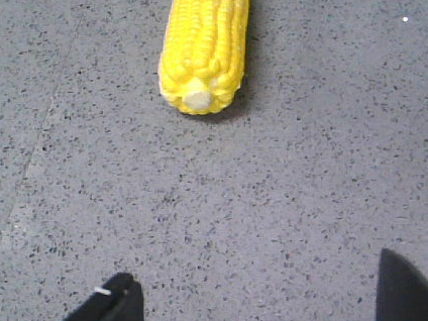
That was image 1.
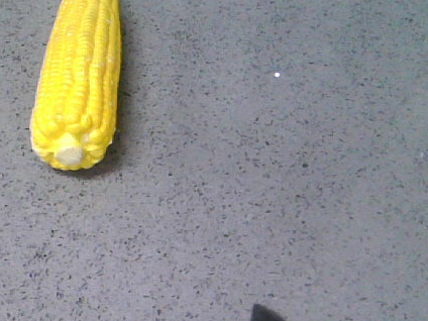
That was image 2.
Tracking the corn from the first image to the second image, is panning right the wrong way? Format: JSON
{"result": "yes"}
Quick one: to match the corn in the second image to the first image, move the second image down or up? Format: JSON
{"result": "up"}
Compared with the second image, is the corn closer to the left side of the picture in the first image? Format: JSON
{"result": "no"}
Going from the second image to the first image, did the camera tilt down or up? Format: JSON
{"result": "down"}
